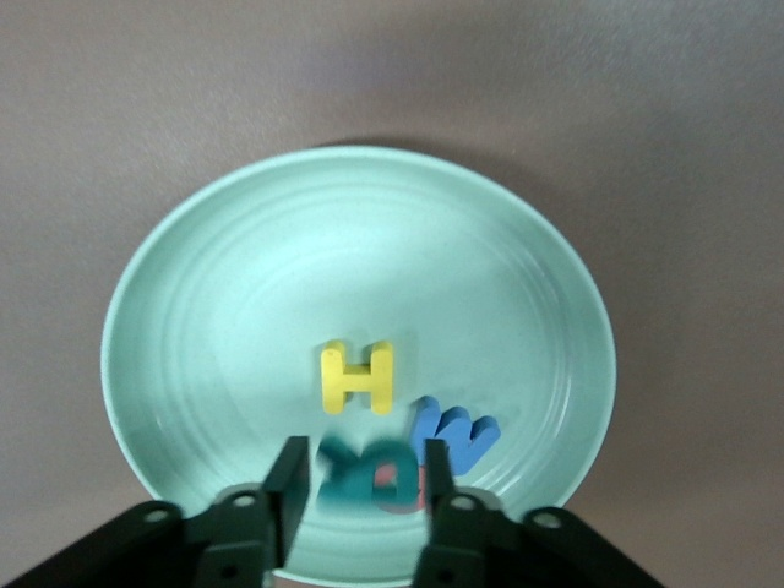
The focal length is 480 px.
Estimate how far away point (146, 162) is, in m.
0.177
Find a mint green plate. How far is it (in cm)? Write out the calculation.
Pixel: (360, 245)
Endpoints: (104, 330), (610, 333)
Span in pixels = √((610 − 104)² + (333 − 330)²) = 506 px
True span ≈ 18.6 cm
Distance from the camera = focal length × true span / span in pixels = 480 × 18.6 / 506 = 17.6 cm
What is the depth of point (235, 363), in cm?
20.3
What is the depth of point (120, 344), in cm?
17.9
